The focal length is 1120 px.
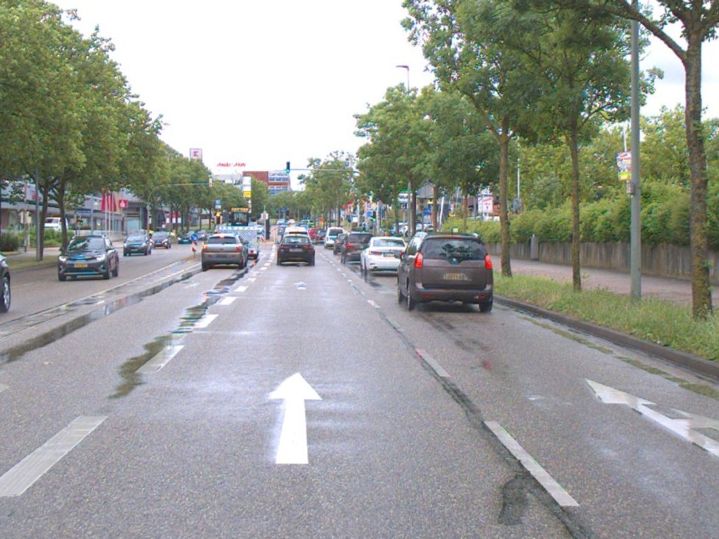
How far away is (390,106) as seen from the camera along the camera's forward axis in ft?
161

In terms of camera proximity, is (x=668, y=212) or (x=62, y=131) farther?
(x=62, y=131)

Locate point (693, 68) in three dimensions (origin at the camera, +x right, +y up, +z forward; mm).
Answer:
(4824, 2764, 16193)

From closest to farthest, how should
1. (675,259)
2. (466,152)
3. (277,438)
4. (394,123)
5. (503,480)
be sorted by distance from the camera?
(503,480), (277,438), (675,259), (466,152), (394,123)

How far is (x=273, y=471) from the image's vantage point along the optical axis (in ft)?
24.2

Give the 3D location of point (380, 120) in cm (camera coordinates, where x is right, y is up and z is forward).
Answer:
(91, 625, 4903)

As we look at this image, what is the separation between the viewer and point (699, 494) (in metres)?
7.00

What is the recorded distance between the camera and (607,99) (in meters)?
24.4

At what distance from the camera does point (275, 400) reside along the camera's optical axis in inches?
412

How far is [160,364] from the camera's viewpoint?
43.1ft

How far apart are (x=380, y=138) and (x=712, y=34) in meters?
33.8

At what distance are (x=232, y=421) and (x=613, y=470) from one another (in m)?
3.26

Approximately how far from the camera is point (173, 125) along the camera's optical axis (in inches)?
2540

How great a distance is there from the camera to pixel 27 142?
43.2 m

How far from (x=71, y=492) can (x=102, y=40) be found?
4972 cm

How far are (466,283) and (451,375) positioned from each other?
10473 millimetres

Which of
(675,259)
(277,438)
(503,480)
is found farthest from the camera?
(675,259)

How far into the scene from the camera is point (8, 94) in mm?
43066

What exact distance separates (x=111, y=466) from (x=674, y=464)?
12.7 feet

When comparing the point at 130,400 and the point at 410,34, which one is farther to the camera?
the point at 410,34

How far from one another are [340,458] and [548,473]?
4.75ft

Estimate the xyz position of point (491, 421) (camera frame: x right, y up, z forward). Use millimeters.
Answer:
(1141, -1249, 9752)
